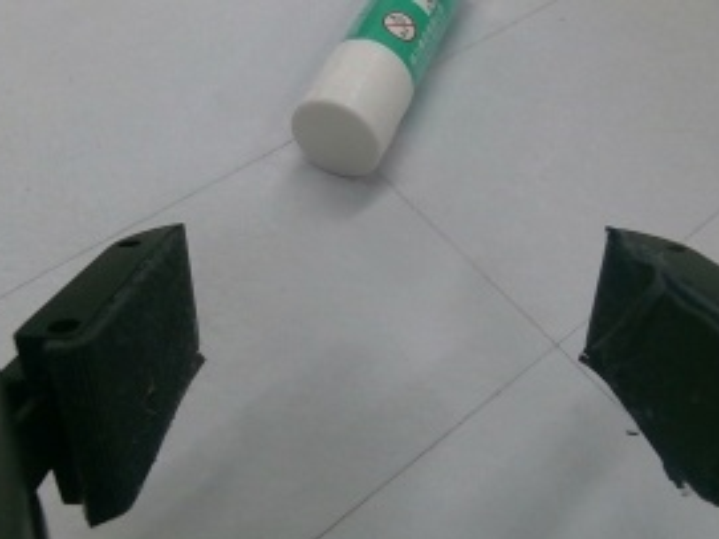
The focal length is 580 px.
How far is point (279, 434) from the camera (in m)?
0.126
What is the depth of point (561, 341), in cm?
13.8
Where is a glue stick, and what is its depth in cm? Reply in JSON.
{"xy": [378, 73], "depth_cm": 14.8}
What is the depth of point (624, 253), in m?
0.096
